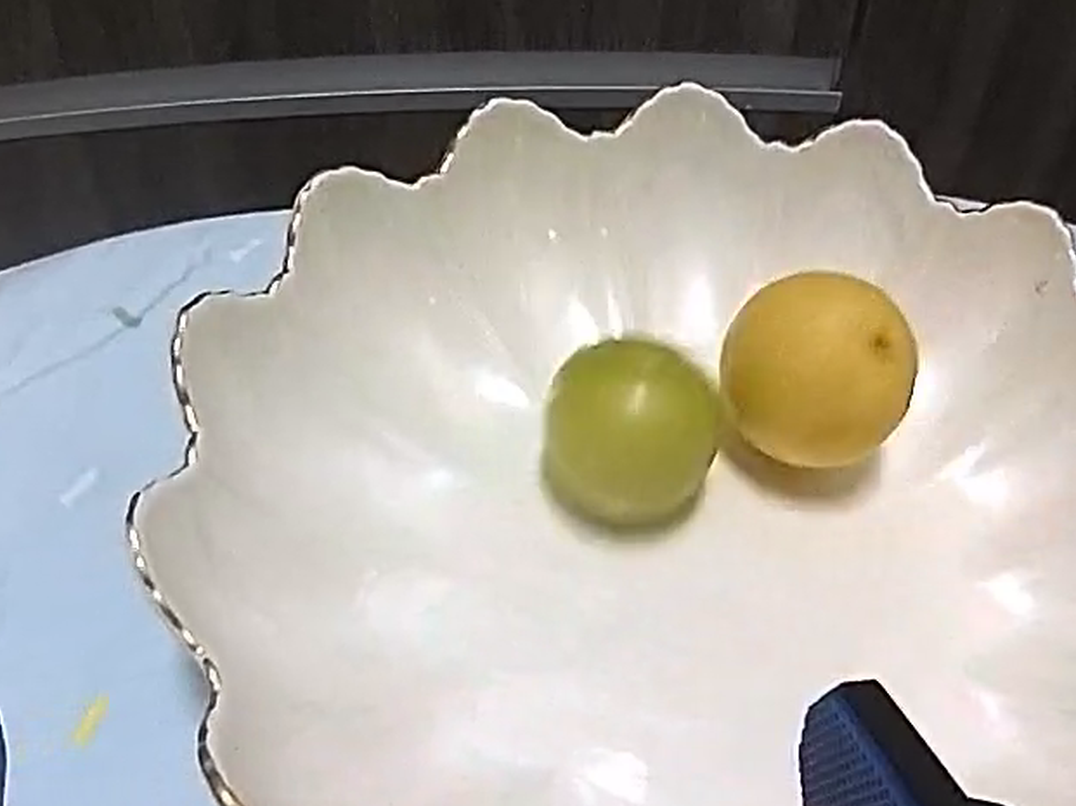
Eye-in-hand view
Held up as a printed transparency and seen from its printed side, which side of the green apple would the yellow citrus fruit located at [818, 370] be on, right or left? right
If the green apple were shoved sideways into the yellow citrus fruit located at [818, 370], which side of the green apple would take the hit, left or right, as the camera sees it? right
